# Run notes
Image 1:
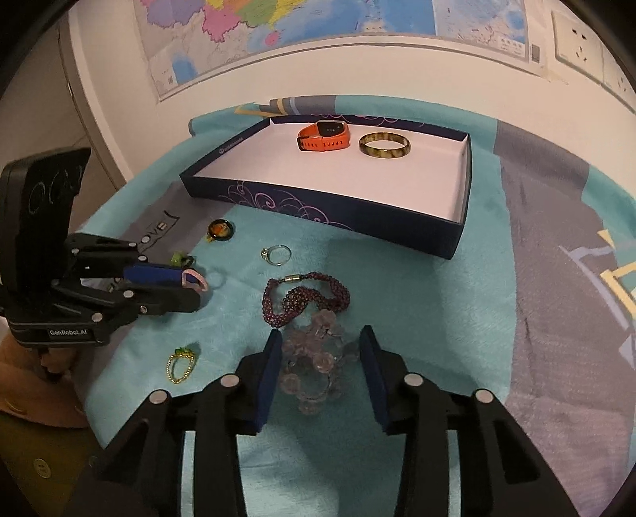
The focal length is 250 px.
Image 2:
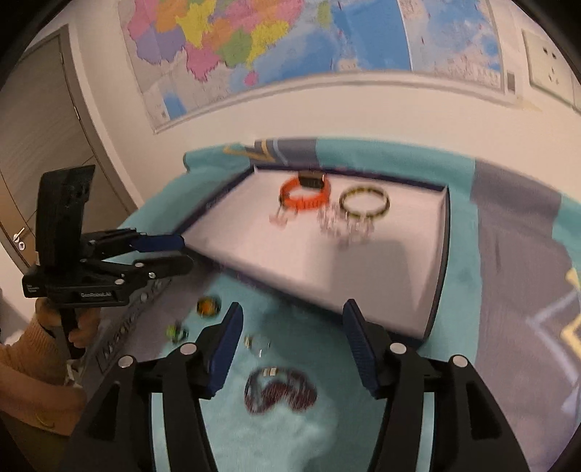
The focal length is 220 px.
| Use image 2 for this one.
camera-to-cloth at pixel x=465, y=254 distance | 172 mm |
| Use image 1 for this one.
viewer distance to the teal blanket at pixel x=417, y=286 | 141 mm |
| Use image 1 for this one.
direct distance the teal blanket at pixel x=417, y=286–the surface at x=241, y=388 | 114 mm |
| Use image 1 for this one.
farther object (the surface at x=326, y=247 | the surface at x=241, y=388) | the surface at x=326, y=247 |
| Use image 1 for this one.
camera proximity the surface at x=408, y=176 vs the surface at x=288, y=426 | the surface at x=288, y=426 |
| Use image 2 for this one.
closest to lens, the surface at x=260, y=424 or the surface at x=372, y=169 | the surface at x=260, y=424 |
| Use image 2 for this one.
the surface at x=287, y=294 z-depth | 165 mm |
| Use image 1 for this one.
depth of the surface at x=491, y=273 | 136 mm |
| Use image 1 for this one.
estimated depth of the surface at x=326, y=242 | 176 mm |
